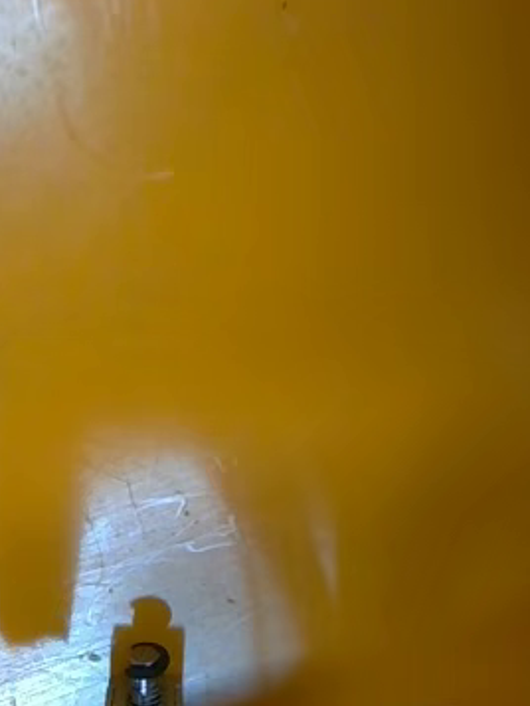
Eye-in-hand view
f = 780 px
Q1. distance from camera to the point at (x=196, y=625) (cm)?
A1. Approx. 11.0 centimetres

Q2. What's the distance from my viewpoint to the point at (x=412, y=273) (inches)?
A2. Approx. 3.7 inches

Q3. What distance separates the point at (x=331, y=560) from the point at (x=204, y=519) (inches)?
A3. Approx. 0.8 inches

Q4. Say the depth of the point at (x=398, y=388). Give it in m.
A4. Approx. 0.099 metres

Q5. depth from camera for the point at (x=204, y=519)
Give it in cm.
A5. Approx. 10.3 centimetres

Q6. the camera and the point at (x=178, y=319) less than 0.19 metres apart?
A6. Yes

